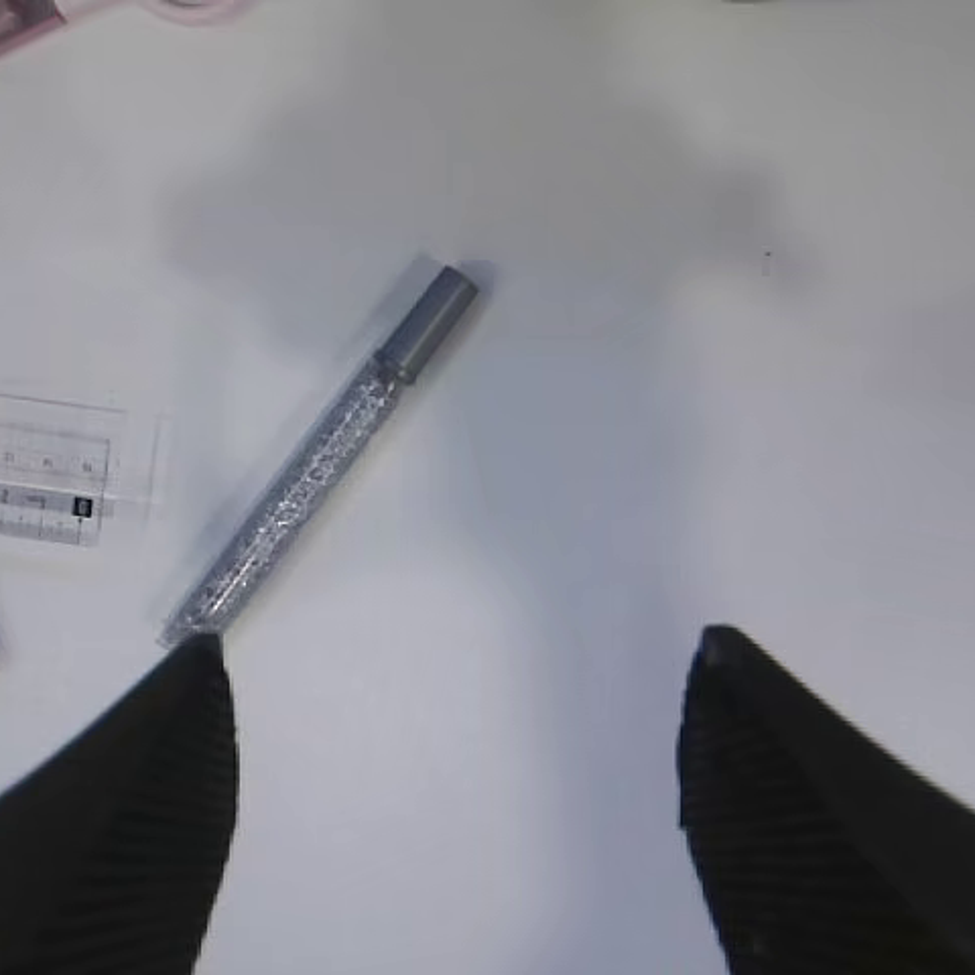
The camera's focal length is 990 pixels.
> Left or right: which way must the jaws travel to line up with the silver-blue glue at 321,458?
Hmm, left.
> The silver-blue glue at 321,458 — how far ahead of the fingertips along the approach axis?
The silver-blue glue at 321,458 is 14.5 cm ahead.
